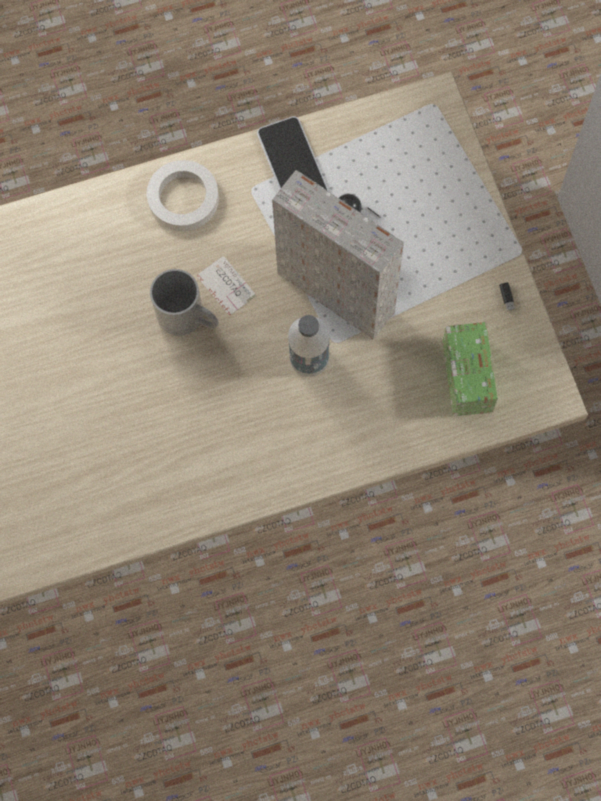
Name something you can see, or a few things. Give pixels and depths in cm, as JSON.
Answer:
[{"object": "card", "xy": [226, 285], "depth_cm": 243.4}]

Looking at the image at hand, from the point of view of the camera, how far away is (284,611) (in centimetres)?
301.3

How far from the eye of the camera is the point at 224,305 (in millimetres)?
2424

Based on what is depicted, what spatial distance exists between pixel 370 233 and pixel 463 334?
10.51 inches

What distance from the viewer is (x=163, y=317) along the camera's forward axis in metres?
2.345

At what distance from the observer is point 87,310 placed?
2426 mm

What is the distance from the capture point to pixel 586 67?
3.352 meters

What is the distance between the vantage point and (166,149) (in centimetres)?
330.9

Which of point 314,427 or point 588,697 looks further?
point 588,697

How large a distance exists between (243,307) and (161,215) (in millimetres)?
199

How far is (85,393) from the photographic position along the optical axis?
2.385 m

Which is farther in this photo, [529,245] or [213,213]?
[529,245]

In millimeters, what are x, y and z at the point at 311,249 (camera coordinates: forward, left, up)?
(2237, -16, 218)

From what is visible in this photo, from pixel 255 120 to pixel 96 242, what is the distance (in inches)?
37.89

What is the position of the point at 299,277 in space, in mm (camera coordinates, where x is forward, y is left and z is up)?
(2381, 2, 190)

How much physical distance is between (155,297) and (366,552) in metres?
0.886

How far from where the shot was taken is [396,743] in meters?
2.936

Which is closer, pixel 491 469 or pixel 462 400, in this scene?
pixel 462 400
